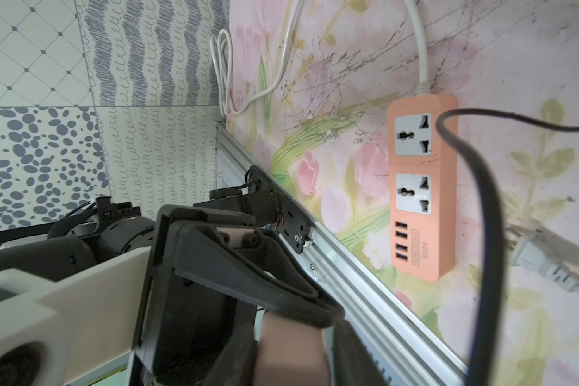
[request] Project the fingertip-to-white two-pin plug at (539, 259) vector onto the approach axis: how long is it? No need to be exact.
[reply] roughly 84 mm
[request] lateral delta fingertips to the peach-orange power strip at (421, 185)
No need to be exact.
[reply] 117 mm to the right
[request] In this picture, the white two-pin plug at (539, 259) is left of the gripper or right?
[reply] right
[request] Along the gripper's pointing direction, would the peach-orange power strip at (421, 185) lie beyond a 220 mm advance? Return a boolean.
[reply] false
